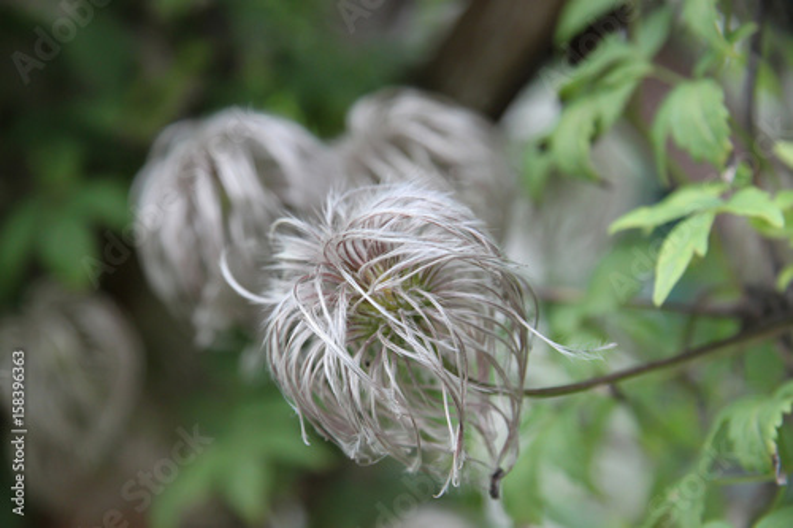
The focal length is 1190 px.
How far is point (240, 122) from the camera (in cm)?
30.4
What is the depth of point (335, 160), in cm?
31.4
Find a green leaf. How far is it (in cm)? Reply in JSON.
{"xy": [671, 208], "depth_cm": 23.1}
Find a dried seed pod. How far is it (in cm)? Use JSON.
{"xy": [221, 206], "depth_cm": 30.1}
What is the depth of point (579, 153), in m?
0.259
